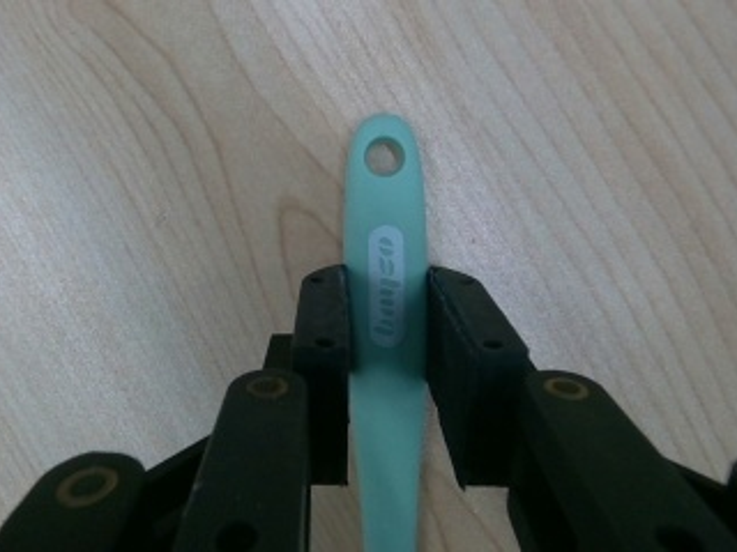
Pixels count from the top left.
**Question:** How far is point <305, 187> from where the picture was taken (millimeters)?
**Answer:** roughly 106 mm

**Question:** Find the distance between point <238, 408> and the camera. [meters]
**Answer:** roughly 0.064 m

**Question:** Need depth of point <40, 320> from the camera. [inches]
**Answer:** roughly 4.2 in

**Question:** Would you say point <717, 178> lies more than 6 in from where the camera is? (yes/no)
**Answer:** no

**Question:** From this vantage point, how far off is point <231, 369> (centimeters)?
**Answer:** roughly 11.0 cm

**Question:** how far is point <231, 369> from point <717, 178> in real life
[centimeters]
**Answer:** roughly 11.3 cm

